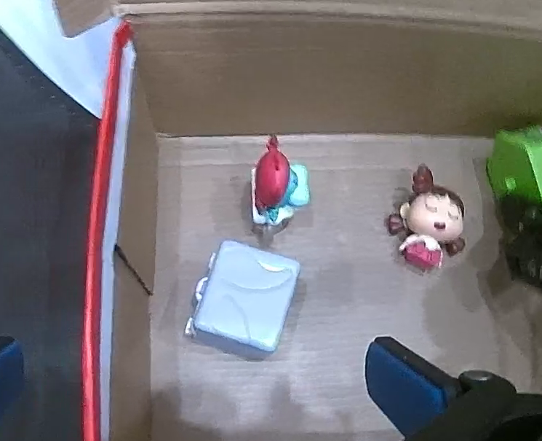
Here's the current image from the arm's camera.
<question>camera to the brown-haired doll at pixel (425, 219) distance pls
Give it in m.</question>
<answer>0.298 m</answer>
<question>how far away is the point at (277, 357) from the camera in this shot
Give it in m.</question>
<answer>0.304 m</answer>
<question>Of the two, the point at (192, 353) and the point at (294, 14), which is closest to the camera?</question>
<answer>the point at (294, 14)</answer>
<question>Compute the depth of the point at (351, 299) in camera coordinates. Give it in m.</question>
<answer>0.315 m</answer>
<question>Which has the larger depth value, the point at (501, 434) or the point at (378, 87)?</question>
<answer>the point at (378, 87)</answer>
